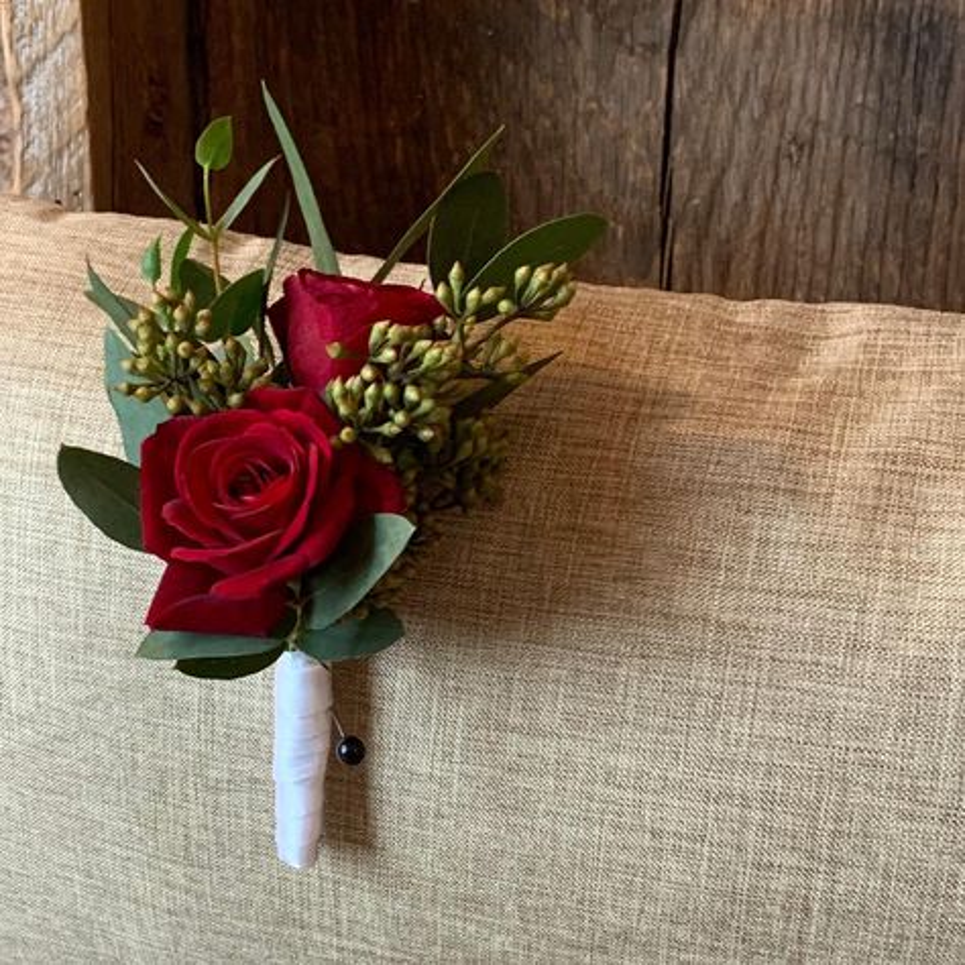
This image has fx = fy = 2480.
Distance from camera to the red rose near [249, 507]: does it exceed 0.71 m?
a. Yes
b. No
b. No
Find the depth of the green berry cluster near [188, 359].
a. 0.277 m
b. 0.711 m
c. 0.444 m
c. 0.444 m
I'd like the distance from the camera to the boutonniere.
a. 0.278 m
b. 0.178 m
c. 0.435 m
c. 0.435 m
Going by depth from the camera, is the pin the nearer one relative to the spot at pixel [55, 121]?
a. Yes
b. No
a. Yes
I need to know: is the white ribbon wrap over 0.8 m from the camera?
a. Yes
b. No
b. No
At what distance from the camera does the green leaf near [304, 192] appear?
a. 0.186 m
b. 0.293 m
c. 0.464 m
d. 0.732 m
c. 0.464 m
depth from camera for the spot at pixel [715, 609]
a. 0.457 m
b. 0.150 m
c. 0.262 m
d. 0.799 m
a. 0.457 m
